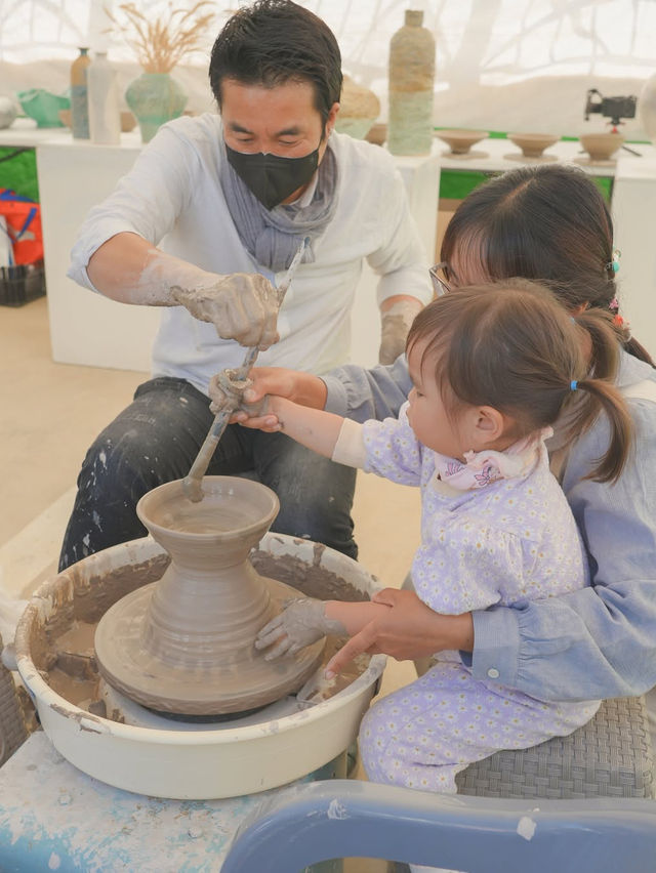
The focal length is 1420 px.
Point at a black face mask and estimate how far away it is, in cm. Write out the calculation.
Location: (273, 173)
Edges: (231, 166), (312, 176)
Apparent size = sqrt((312 - 231)^2 + (176 - 166)^2) = 82 px
Physical size ≈ 13.8 cm
Distance from the camera = focal length * physical size / apparent size = 1420 * 13.8 / 82 = 239.0 cm
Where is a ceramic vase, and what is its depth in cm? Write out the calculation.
Location: (411, 87)
Edges: (409, 154), (413, 9)
Apparent size = sqrt((413 - 409)^2 + (154 - 9)^2) = 145 px
Physical size ≈ 37.7 cm
Distance from the camera = focal length * physical size / apparent size = 1420 * 37.7 / 145 = 369.2 cm
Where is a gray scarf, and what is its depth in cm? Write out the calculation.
Location: (281, 219)
Edges: (233, 219), (334, 211)
Apparent size = sqrt((334 - 233)^2 + (219 - 211)^2) = 101 px
Physical size ≈ 17.7 cm
Distance from the camera = focal length * physical size / apparent size = 1420 * 17.7 / 101 = 248.9 cm
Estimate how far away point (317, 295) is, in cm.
259.4
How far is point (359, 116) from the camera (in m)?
3.612
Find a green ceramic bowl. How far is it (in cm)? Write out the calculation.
Location: (43, 106)
Edges: (16, 95), (69, 108)
Apparent size = sqrt((69 - 16)^2 + (108 - 95)^2) = 55 px
Physical size ≈ 17.1 cm
Distance from the camera = focal length * physical size / apparent size = 1420 * 17.1 / 55 = 441.5 cm
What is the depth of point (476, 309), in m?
1.915
